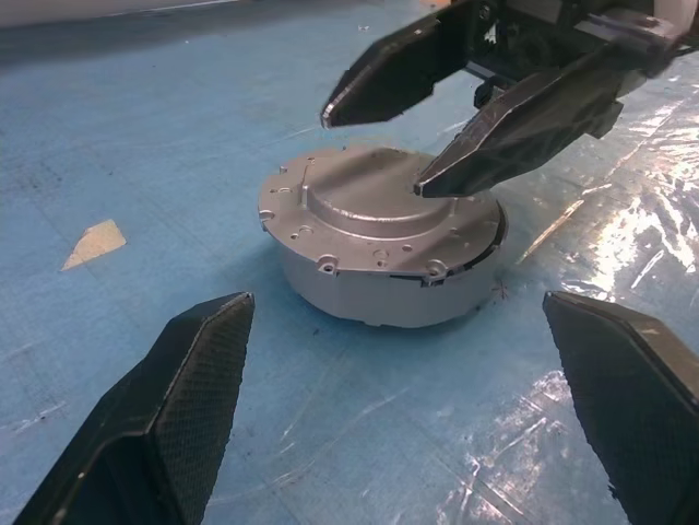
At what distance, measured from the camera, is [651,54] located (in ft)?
0.401

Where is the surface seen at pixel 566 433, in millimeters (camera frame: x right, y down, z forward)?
(71, 55, 140)

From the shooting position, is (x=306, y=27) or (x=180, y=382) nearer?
(x=180, y=382)

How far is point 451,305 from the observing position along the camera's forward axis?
0.152 meters

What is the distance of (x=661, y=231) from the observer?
0.228 metres

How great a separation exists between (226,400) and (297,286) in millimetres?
77

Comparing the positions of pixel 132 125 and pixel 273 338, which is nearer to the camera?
pixel 273 338

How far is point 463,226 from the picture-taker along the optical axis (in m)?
0.153

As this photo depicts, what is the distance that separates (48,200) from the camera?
0.233m

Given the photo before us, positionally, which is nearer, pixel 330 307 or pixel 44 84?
pixel 330 307

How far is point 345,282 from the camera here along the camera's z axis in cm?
14.2

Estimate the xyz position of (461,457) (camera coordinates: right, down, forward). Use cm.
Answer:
(3.4, 6.0, 13.3)

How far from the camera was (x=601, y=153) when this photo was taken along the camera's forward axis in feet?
0.972

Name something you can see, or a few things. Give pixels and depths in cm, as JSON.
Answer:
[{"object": "blue table cover", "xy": [164, 121], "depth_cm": 31.4}]

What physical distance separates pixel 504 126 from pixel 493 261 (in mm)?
52

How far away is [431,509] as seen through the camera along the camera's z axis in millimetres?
122

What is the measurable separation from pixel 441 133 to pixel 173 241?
202 mm

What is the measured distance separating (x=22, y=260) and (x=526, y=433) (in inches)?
8.80
